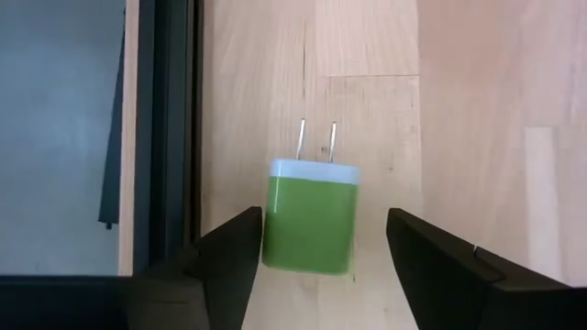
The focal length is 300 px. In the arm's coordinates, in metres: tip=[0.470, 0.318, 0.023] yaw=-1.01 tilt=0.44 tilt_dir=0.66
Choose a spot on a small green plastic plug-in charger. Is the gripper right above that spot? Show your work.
Small green plastic plug-in charger: at (310, 217)
Spot straight below the gripper: (323, 220)
Gap right in the image ≈ -0.005 m
Gap up in the image ≈ 0.002 m
Image right, in the arm's axes = (cos(yaw), sin(yaw)) = (cos(-1.01), sin(-1.01)) = (0.532, -0.847)
Image up, in the arm's axes = (-sin(yaw), cos(yaw)) = (0.847, 0.532)
Move = gap right × image right + gap up × image up = -0.005 × (0.532, -0.847) + 0.002 × (0.847, 0.532) = (-0.001, 0.005) m
Goal = tip + move = (0.470, 0.318) + (-0.001, 0.005) = (0.469, 0.323) m
Length of the move = √((-0.001)² + 0.005²) = 0.005 m
Lined up (within 0.02 m)? 0.005 < 0.02, so yes
